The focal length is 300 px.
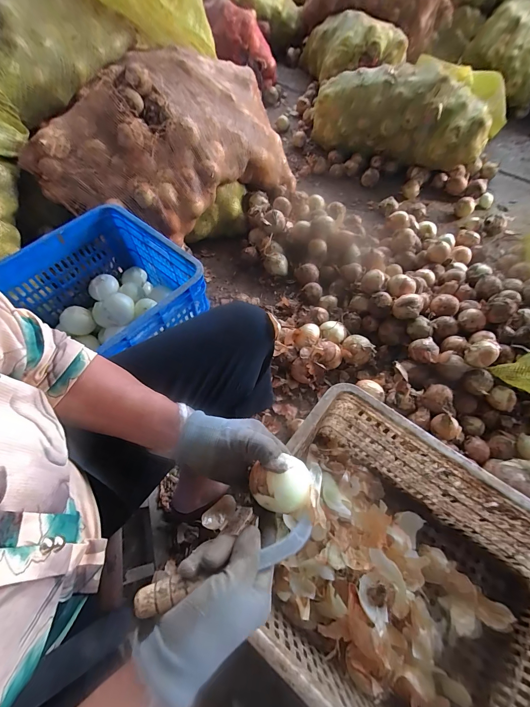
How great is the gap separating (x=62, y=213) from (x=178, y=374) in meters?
0.796

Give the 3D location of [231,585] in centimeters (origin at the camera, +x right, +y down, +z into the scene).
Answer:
(-2.9, 20.7, 26.4)

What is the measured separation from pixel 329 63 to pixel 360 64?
0.173m

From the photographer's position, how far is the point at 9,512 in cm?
21.0

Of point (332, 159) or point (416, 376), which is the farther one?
point (332, 159)

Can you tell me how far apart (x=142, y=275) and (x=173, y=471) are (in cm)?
56.7

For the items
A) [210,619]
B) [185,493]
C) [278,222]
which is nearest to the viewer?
[210,619]

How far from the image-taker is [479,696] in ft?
1.675

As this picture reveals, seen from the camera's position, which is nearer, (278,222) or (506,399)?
(506,399)

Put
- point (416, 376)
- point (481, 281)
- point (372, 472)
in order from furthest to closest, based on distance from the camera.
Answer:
1. point (481, 281)
2. point (416, 376)
3. point (372, 472)

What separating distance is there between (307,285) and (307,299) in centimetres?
4.8

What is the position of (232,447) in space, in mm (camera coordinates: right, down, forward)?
(-36, 105, 335)

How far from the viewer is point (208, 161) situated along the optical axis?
2.914 feet

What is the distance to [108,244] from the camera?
84.3 cm

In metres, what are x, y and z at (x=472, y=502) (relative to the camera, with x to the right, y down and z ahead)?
(0.346, 0.249, 0.493)

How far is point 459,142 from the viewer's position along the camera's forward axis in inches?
45.74

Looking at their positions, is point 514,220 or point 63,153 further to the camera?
point 514,220

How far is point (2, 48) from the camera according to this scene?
83.2 cm

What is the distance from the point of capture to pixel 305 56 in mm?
1898

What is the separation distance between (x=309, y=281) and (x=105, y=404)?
77.9 cm

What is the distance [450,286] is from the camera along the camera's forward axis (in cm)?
92.5

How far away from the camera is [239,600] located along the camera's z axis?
0.261 meters

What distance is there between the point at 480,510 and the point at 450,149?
4.366 ft
